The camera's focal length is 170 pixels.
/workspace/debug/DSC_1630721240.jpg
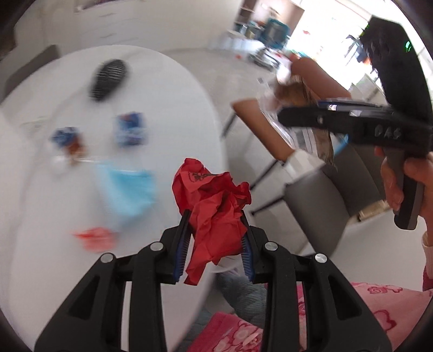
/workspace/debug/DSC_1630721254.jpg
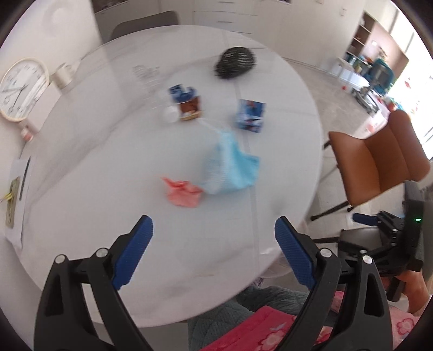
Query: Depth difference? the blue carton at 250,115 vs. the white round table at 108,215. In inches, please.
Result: About 2.7 inches
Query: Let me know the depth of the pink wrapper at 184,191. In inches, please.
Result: About 10.1 inches
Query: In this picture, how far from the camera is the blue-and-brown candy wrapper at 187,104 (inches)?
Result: About 13.2 inches
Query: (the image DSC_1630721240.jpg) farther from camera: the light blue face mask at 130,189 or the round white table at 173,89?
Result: The round white table
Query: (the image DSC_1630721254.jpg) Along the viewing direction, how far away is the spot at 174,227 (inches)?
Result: About 9.7 inches
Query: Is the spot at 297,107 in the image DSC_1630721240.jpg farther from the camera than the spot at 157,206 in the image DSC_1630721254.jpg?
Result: No
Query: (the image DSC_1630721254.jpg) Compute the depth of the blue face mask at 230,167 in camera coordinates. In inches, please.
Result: About 8.5 inches
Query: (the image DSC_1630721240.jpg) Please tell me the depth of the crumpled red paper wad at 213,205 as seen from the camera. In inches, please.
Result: About 3.8 inches
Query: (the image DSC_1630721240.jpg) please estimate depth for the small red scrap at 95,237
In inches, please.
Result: About 7.4 inches
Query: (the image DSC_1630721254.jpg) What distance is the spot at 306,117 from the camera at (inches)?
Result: About 14.1 inches
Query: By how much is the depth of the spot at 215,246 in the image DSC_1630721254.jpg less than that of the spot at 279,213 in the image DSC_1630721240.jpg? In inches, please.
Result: 36.6 inches
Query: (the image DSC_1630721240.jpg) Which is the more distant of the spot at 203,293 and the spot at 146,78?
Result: The spot at 146,78
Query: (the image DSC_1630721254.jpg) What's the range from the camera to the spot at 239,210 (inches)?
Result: About 10.3 inches
